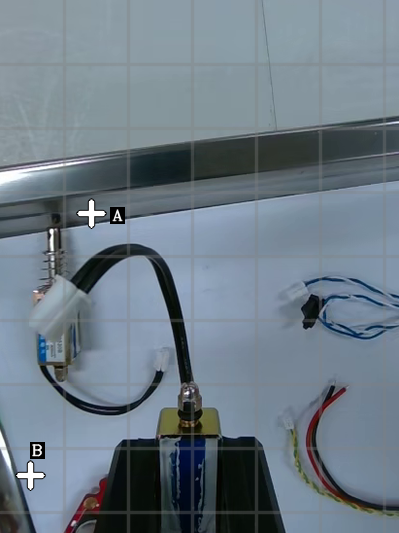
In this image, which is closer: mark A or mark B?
Mark A.
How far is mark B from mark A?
Around 12.6 centimeters.
